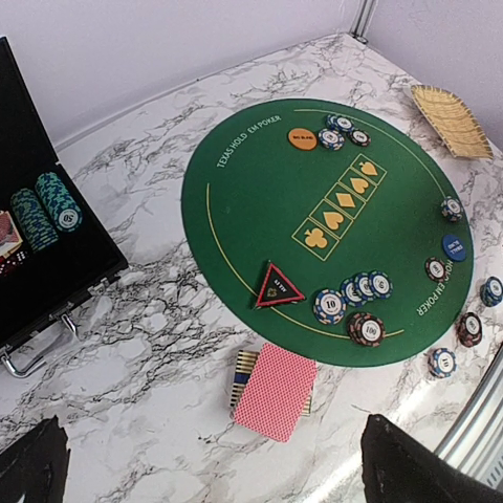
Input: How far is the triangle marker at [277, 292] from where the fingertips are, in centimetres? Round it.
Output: My estimate: 34 cm.
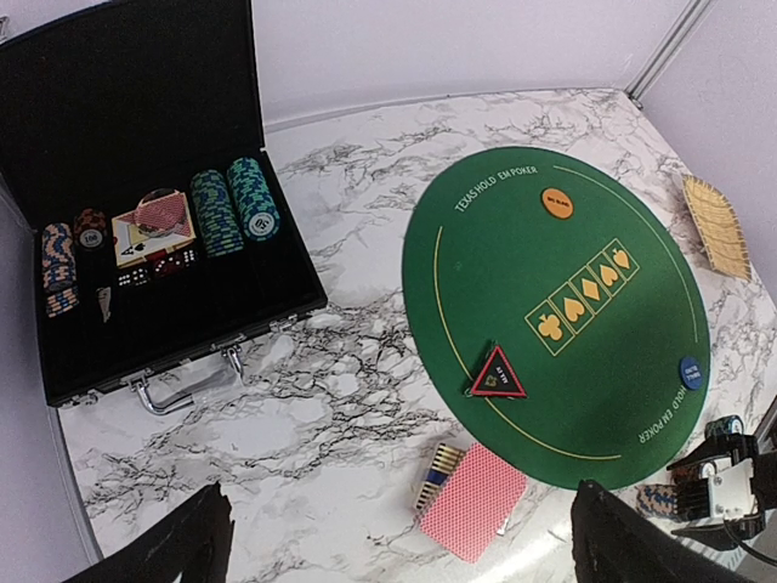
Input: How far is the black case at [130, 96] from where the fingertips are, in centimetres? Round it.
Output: My estimate: 42 cm.
